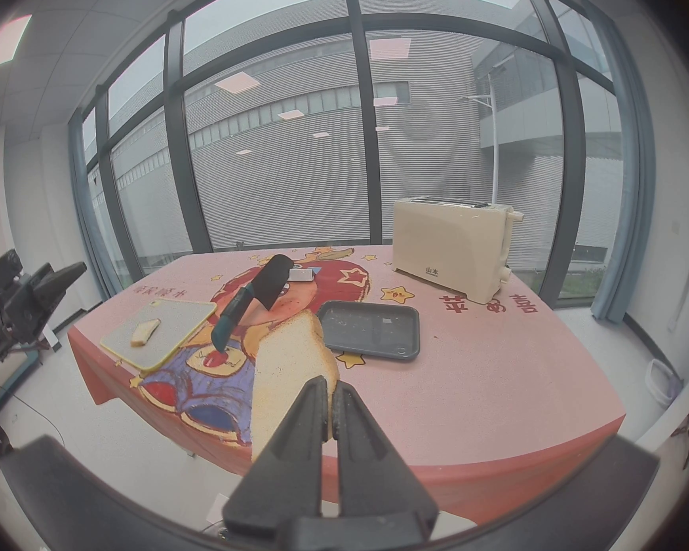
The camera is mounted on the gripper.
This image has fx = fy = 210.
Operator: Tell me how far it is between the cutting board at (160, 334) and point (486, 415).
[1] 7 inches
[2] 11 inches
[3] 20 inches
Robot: [3]
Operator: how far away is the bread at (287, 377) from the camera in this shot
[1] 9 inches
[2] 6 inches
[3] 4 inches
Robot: [3]
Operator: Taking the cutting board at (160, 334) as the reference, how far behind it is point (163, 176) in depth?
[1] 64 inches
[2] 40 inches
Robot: [2]
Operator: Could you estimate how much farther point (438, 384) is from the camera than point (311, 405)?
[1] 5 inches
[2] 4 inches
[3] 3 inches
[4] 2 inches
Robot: [1]
